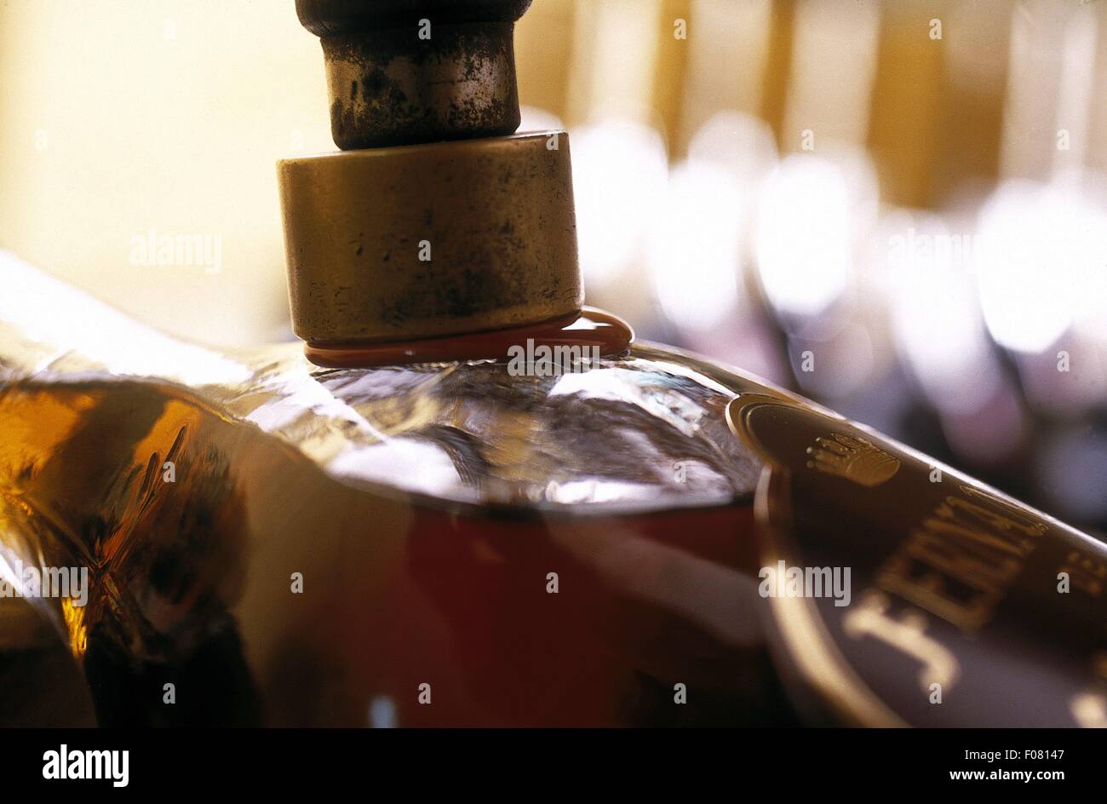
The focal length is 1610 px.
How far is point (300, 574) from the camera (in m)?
0.16
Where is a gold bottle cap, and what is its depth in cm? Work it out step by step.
Pixel: (431, 238)
Edges: (287, 254), (575, 223)
Span in pixels = sqrt((575 - 287)**2 + (254 - 223)**2) = 290 px
Physical span ~ 3.2 cm
Depth = focal length * physical span / span in pixels = 1610 * 3.2 / 290 = 17.8 cm
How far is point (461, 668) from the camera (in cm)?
15.8
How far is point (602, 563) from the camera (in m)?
0.16
